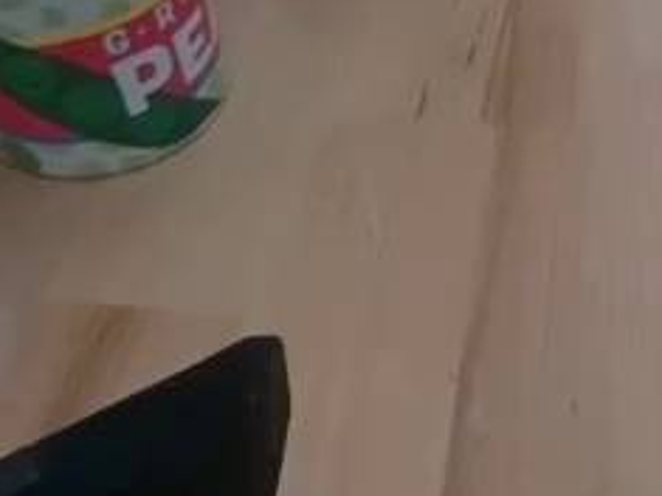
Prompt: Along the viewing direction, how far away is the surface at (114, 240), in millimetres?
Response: ~228 millimetres.

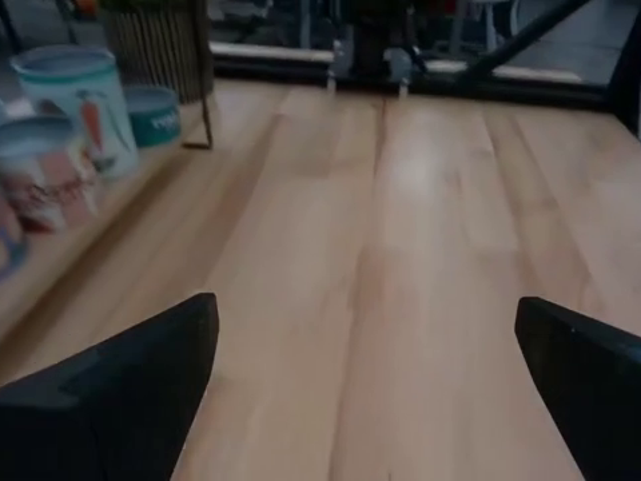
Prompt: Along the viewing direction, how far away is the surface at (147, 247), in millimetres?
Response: ~359 millimetres.

